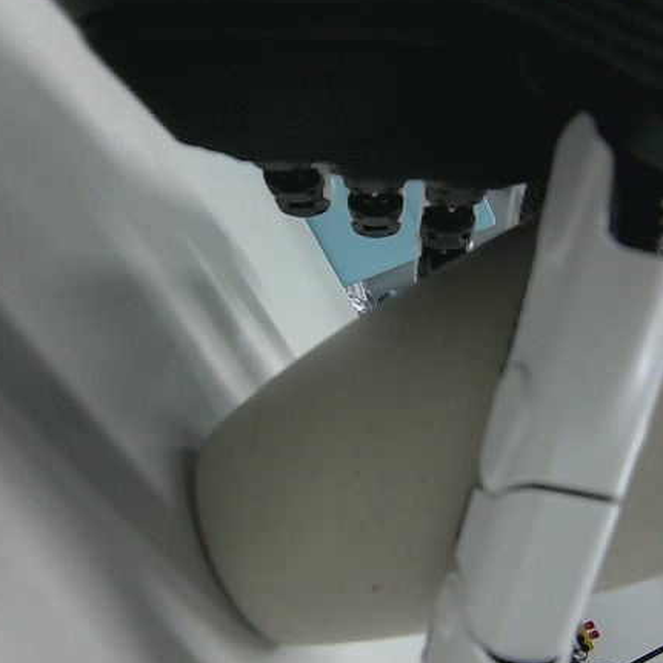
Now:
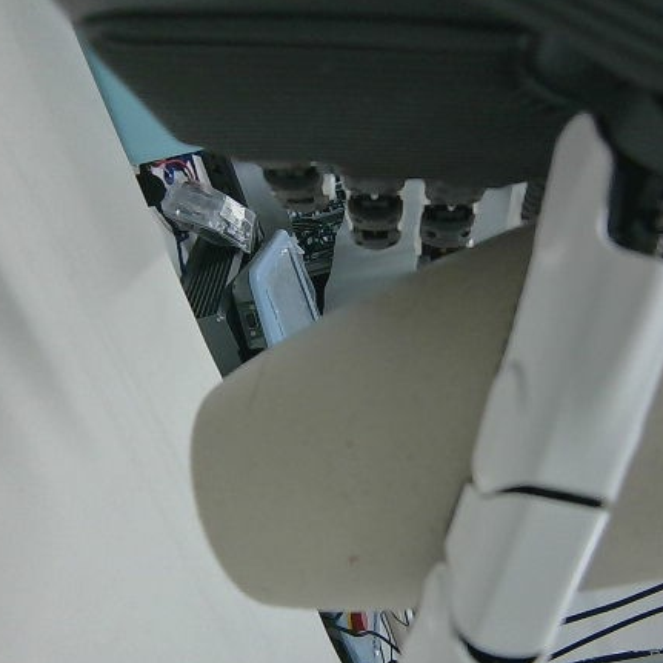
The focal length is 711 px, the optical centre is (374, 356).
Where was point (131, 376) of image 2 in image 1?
hidden
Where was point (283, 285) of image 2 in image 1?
hidden
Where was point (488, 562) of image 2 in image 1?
moved
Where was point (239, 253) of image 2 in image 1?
hidden
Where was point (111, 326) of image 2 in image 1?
hidden
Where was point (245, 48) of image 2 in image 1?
on the gripper
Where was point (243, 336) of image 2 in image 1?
hidden
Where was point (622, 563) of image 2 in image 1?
on the gripper
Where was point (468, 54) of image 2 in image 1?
on the gripper
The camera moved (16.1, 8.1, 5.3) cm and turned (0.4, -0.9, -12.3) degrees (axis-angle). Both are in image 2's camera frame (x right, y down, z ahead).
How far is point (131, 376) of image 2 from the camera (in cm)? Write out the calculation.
Same point in image 1: hidden, so can't triangulate
Depth ≈ 40.9 cm
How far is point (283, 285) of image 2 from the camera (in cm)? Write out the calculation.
Same point in image 1: hidden, so can't triangulate
Depth ≈ 74.5 cm
